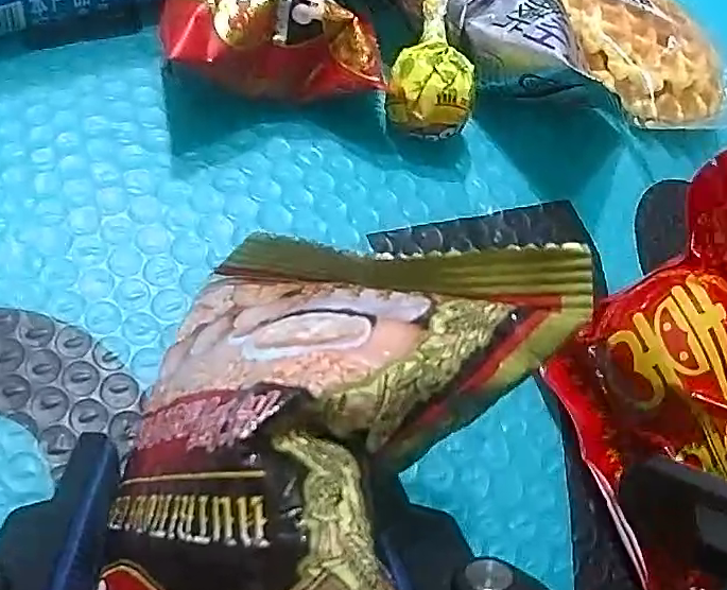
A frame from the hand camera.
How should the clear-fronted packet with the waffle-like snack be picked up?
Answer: Grip it gently so the snack doesn't break.
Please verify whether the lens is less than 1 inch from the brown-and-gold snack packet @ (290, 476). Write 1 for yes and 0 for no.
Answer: 0
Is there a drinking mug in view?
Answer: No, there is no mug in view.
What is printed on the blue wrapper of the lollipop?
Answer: The lollipop's wrapper is yellow, not blue, and the print on it is too blurry to read.
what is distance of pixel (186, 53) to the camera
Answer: ~5.7 inches.
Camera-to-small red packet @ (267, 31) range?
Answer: ~6.1 inches.
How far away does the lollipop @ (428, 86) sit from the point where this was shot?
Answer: ~6.6 inches.
